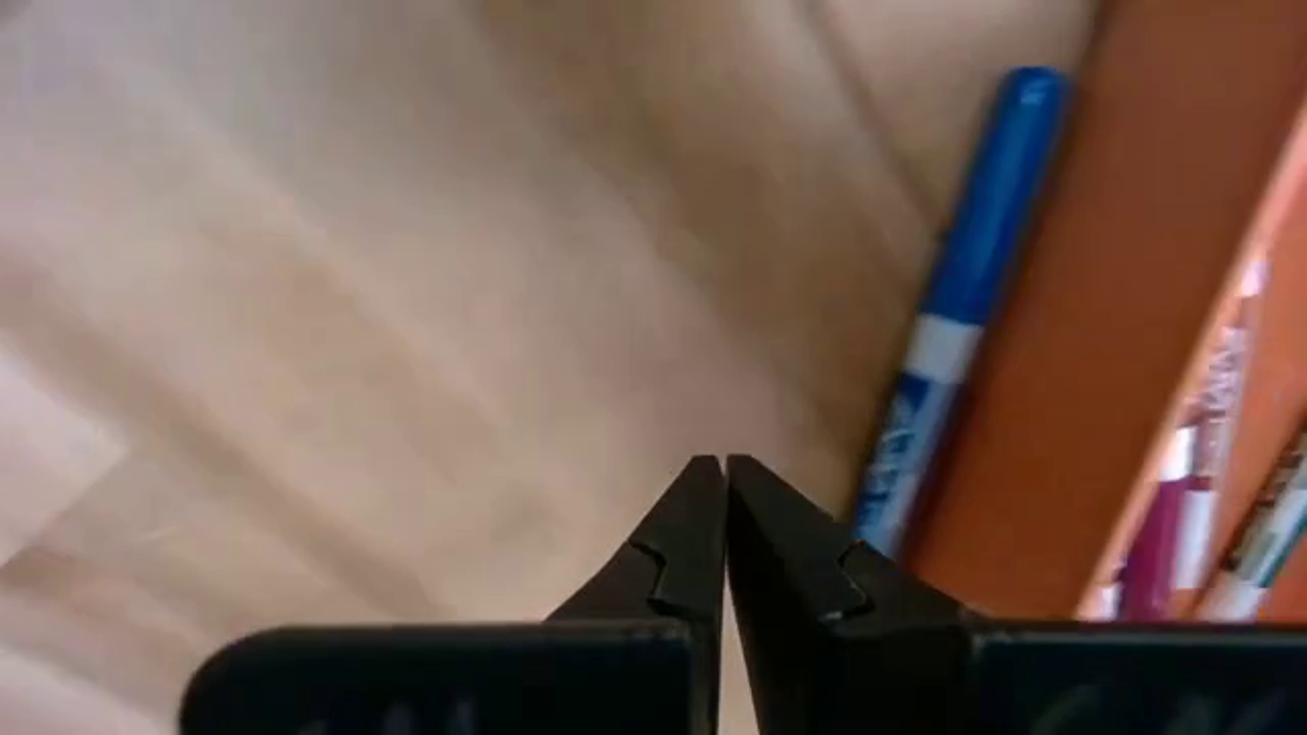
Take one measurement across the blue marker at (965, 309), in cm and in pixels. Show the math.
True size: about 1.4 cm
Edge pixels: (924, 295), (991, 319)
Apparent size = sqrt((991 - 924)^2 + (319 - 295)^2) = 71 px
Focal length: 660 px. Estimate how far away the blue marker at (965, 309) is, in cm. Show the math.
Depth = focal length * true size / apparent size = 660 * 1.4 / 71 = 13.0 cm
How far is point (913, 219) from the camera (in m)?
0.131
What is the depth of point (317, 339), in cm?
11.2
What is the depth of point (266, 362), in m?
0.111
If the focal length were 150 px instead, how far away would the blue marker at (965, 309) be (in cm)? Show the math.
Depth = focal length * true size / apparent size = 150 * 1.4 / 71 = 3.0 cm
